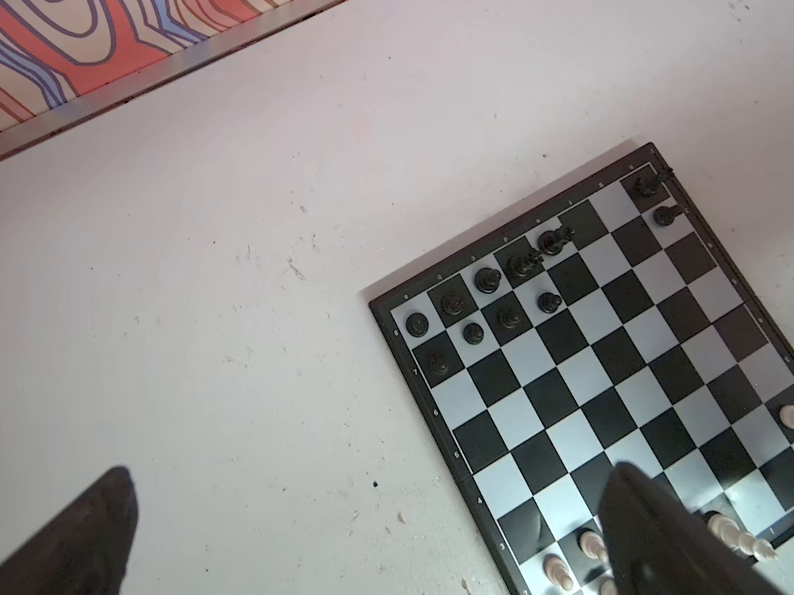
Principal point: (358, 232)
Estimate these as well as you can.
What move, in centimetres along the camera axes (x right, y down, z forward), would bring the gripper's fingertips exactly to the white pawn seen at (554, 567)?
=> (13.4, 17.1, 23.5)
